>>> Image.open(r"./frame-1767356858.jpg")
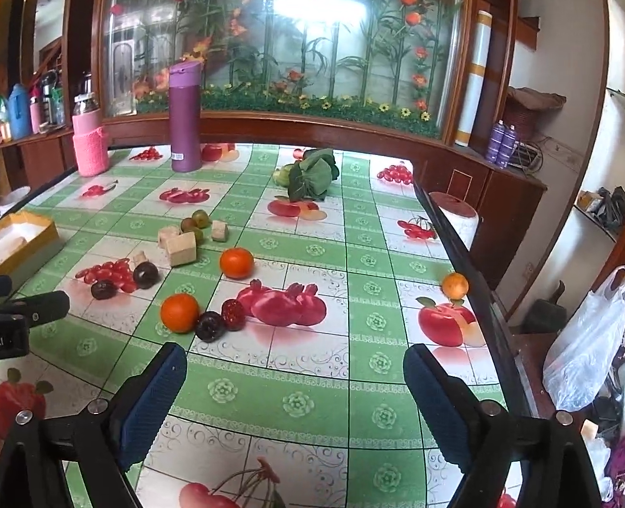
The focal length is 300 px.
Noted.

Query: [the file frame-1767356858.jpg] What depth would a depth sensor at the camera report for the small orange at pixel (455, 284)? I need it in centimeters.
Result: 30.7 centimeters
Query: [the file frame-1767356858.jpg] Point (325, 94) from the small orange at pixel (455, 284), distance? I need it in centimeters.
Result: 120.7 centimeters
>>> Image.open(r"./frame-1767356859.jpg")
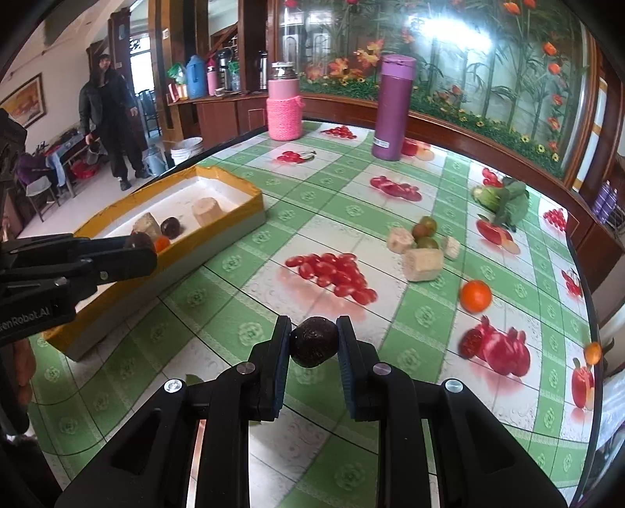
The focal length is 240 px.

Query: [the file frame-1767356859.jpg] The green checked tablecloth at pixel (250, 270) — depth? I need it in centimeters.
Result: 23.5 centimeters
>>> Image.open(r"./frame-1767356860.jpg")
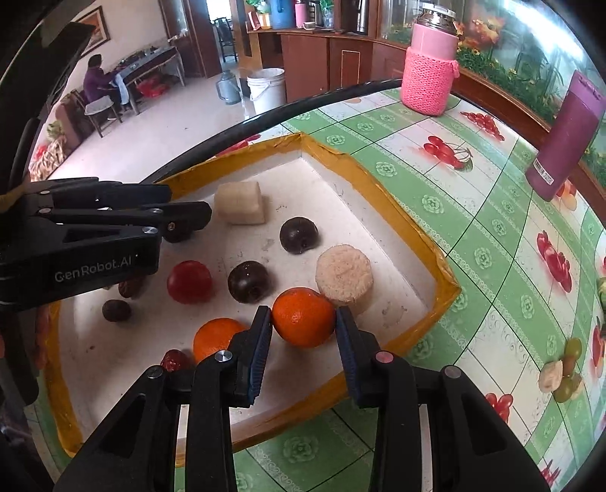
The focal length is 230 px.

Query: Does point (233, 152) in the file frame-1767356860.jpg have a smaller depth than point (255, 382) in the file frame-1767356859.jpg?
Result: No
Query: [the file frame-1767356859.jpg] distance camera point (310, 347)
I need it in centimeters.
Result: 10.6 centimeters
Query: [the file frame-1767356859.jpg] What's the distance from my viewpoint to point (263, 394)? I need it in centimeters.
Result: 6.9 centimeters
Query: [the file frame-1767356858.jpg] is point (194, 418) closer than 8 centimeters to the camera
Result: No
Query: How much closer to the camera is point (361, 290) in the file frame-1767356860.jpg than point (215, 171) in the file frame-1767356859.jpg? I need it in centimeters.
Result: 18.8 centimeters
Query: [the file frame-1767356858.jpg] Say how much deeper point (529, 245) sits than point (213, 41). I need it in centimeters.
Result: 23.3 centimeters
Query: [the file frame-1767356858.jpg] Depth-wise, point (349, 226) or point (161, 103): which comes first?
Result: Point (349, 226)
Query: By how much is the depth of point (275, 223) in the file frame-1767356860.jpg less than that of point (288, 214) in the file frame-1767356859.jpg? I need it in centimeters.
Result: 11.7 centimeters
